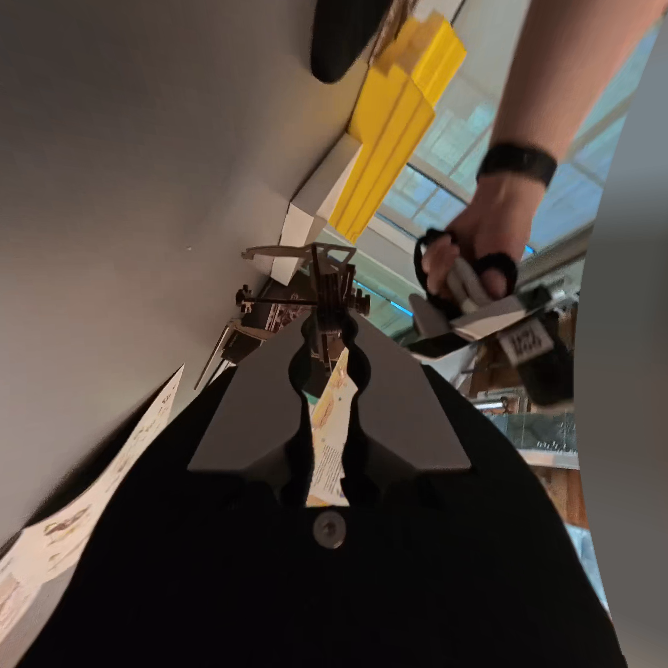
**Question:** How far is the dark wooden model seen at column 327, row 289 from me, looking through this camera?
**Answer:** It's 0.145 metres away.

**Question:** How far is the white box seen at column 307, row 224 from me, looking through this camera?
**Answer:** It's 0.350 metres away.

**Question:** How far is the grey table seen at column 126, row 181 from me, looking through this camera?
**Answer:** It's 0.098 metres away.

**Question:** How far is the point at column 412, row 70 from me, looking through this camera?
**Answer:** It's 0.343 metres away.

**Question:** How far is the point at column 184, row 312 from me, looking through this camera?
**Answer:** It's 0.213 metres away.

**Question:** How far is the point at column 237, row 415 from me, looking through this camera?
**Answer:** It's 0.077 metres away.

